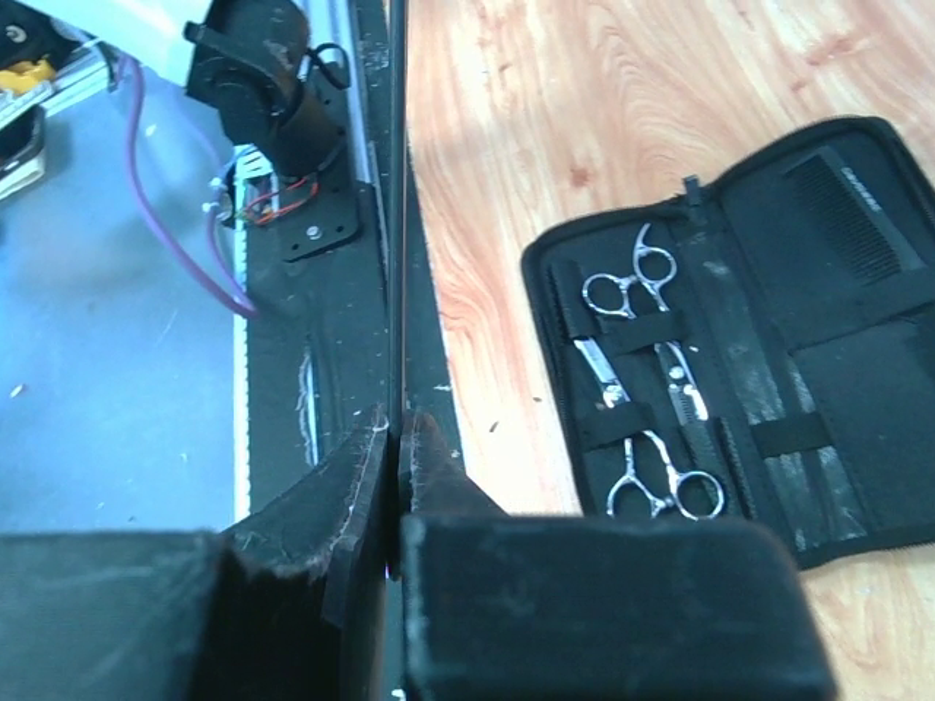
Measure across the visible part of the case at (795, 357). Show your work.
Real span ≈ 22.0 cm
Endpoints: (745, 160), (845, 553)
Span in pixels = √((845 - 745)² + (553 - 160)²) = 406 px
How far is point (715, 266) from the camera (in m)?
0.357
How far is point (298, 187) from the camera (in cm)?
51.9
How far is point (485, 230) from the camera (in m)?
0.440
